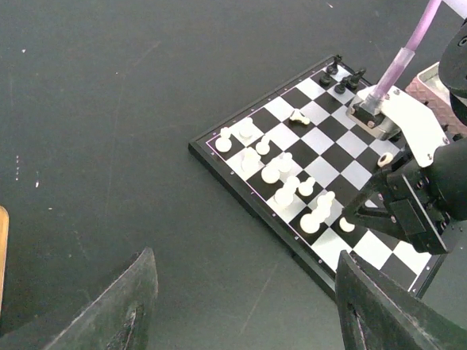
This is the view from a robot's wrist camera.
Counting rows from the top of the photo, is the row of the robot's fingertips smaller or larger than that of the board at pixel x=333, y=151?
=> larger
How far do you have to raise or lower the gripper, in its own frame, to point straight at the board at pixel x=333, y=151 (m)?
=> 0.079 down
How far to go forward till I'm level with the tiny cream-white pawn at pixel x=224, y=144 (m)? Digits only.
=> 0.248
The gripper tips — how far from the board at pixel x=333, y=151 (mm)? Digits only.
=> 305
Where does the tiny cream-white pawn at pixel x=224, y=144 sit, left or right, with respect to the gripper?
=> left
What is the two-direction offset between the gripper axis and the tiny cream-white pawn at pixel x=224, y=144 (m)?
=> 0.028 left, then 0.060 down
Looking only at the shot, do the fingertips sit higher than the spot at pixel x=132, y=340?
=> yes
